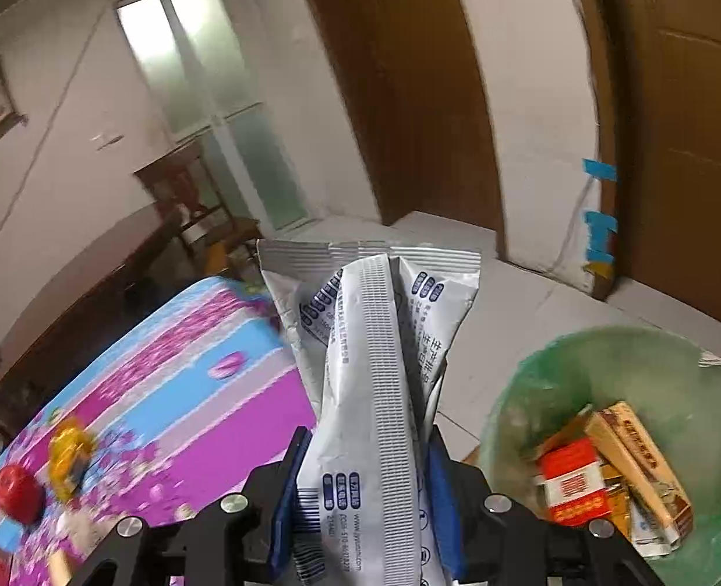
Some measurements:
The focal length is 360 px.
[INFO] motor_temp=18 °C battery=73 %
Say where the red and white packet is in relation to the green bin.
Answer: The red and white packet is inside the green bin.
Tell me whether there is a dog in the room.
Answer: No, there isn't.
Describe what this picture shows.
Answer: A black gripper holds a crumpled white and silver wrapper in a room with a table covered by a colorful striped cloth, a wooden chair, brown doors and a green-lined bin of trash.
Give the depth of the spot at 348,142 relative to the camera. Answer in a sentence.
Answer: From where the picture was taken, the spot at 348,142 is about 1.87m away.
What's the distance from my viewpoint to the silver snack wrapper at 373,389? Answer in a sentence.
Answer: The camera is separated from the silver snack wrapper at 373,389 by 0.09m.
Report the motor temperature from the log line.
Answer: The motor temperature is 18 °C.
